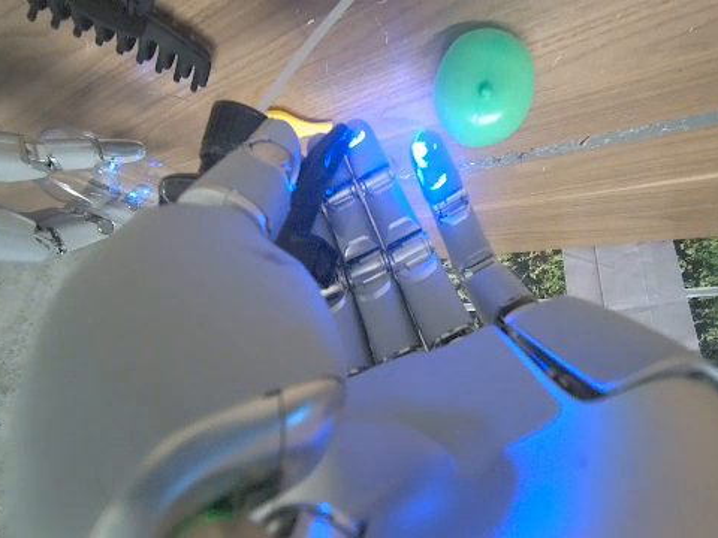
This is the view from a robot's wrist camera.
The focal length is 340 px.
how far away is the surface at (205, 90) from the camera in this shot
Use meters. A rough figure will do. 0.33
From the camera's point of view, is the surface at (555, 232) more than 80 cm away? no
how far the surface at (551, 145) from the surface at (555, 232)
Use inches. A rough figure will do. 8
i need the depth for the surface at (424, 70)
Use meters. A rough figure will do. 0.27
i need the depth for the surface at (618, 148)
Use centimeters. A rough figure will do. 31
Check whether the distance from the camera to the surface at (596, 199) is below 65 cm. yes
